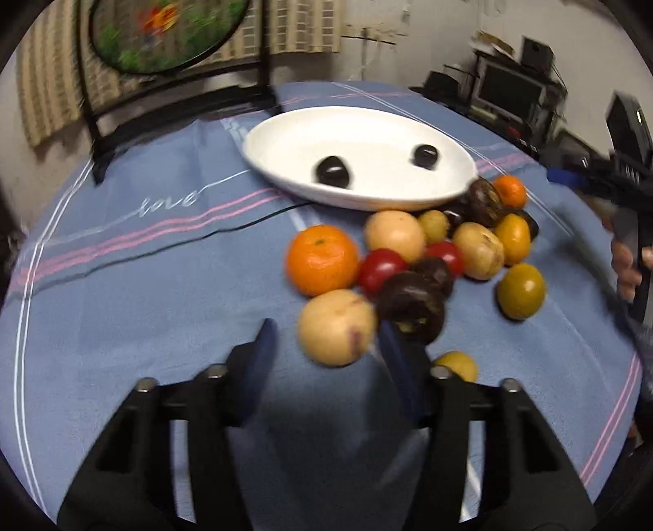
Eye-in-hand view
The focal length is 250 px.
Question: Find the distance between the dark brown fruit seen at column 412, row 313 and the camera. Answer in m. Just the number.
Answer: 0.110

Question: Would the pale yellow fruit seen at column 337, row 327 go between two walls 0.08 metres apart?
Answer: yes

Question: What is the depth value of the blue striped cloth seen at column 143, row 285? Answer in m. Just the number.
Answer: 0.145

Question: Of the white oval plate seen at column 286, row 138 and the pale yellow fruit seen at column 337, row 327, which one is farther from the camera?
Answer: white oval plate

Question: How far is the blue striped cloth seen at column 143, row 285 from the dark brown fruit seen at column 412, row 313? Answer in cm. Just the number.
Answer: 17.5

